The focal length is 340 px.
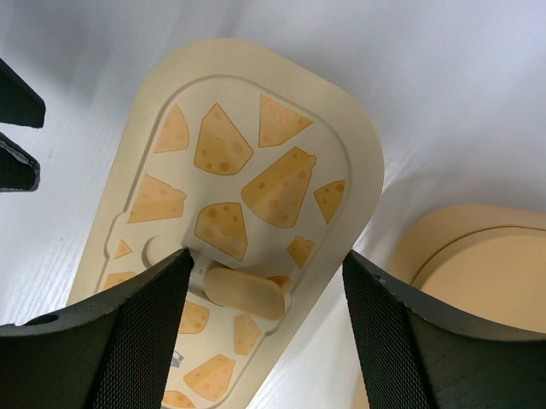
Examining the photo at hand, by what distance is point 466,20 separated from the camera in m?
0.15

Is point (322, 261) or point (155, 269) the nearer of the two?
point (155, 269)

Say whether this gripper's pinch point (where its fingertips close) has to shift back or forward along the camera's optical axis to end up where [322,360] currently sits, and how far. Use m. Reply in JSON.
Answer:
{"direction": "forward", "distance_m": 0.062}

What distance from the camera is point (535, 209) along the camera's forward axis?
0.562 feet

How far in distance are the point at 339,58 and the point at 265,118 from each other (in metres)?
0.06

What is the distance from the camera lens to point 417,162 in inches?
6.68

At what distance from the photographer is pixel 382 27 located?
0.15m

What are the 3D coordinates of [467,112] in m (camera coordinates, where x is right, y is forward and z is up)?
(0.095, 0.160, 0.046)

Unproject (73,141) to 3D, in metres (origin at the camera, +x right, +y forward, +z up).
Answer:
(-0.110, 0.184, 0.036)

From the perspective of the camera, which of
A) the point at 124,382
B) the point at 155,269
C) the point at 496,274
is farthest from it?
the point at 496,274

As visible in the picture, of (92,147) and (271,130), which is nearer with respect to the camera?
(271,130)

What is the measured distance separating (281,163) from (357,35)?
7.9 centimetres

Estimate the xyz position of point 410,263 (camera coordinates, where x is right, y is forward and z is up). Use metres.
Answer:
(0.065, 0.157, -0.027)

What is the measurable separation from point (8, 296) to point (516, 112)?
318 millimetres

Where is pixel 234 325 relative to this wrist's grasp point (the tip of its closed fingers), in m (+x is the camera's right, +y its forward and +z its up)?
(-0.014, 0.003, -0.034)

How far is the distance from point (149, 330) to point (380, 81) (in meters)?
0.14

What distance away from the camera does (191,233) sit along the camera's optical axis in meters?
0.14

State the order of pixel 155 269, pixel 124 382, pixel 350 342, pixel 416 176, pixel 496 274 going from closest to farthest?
pixel 124 382
pixel 155 269
pixel 496 274
pixel 416 176
pixel 350 342

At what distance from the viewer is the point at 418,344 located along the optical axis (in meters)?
0.07

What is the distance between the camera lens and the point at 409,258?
16.1 cm

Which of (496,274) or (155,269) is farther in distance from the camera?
(496,274)

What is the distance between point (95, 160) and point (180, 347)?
0.11m

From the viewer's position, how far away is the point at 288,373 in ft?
0.71

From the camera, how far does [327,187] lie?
128mm

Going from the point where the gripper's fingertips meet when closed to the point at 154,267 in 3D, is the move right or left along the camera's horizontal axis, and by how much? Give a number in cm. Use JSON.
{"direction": "left", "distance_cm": 3.7}

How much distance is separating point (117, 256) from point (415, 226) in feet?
0.49

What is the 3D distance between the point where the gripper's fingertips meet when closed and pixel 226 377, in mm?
67
